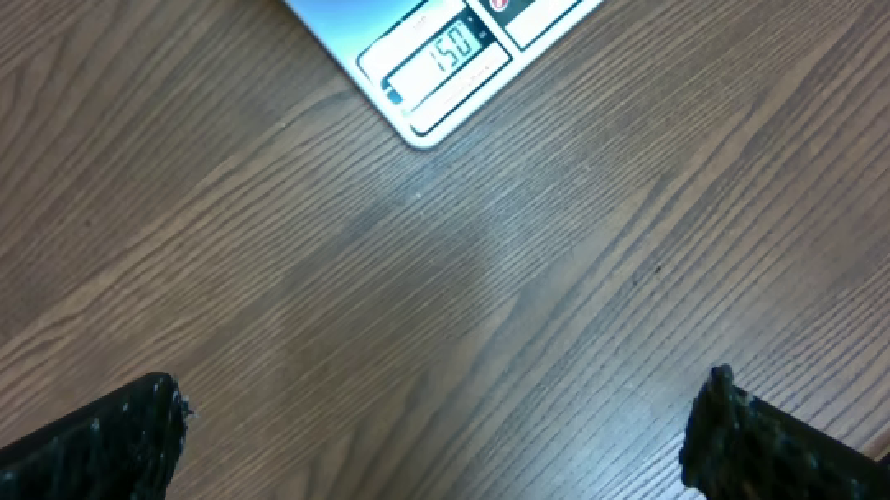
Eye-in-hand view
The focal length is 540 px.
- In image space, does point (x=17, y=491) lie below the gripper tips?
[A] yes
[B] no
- A
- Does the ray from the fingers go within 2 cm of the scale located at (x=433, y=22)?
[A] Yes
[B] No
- B
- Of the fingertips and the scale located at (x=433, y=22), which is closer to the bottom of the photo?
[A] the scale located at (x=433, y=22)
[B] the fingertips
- B
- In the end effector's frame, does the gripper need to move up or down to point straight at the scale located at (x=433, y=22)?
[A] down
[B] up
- B
